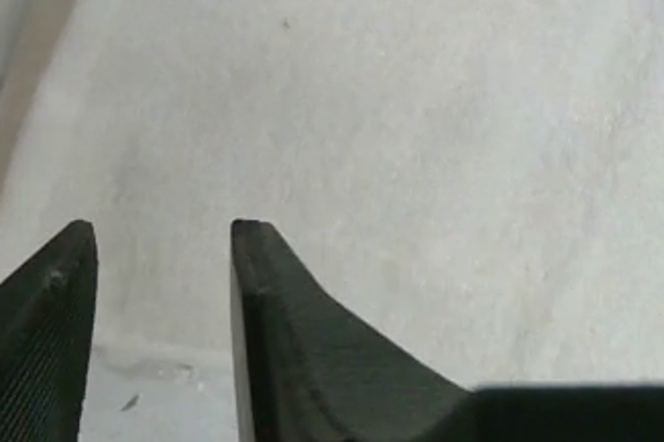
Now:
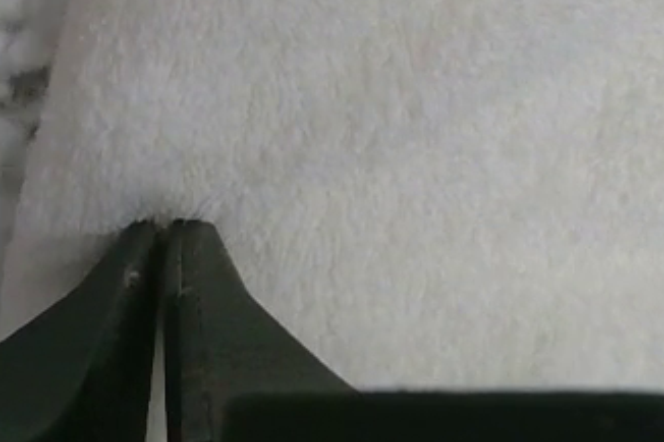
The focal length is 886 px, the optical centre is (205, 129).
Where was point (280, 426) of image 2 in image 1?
on the gripper
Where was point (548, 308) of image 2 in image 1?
out of view
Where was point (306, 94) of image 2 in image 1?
out of view
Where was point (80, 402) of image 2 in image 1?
on the gripper
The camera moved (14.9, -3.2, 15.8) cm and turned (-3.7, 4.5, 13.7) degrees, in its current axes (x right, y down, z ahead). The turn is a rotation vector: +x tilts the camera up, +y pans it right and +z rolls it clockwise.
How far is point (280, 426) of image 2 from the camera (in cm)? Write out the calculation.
In image 1: it moves with the camera, so can't triangulate
Depth ~ 3.3 cm
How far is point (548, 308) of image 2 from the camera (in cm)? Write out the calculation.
In image 1: out of view, so can't triangulate
Depth ~ 18.0 cm
